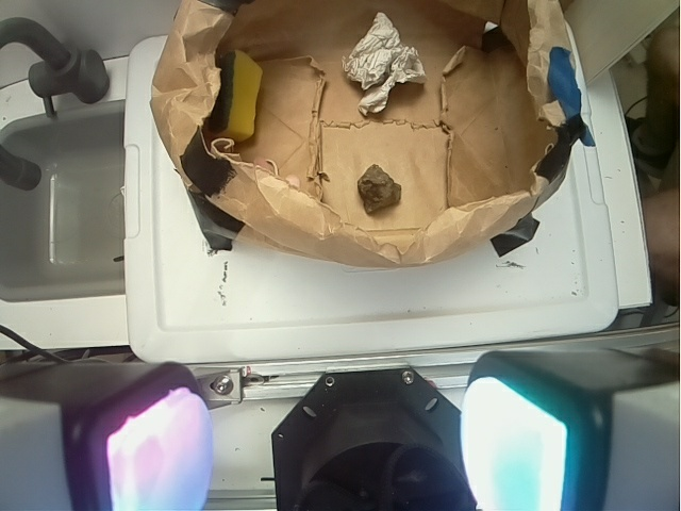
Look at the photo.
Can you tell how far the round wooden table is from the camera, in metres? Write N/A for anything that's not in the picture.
N/A
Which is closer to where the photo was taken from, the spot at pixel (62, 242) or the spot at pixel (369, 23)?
the spot at pixel (369, 23)
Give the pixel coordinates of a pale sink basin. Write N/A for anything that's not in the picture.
(57, 225)
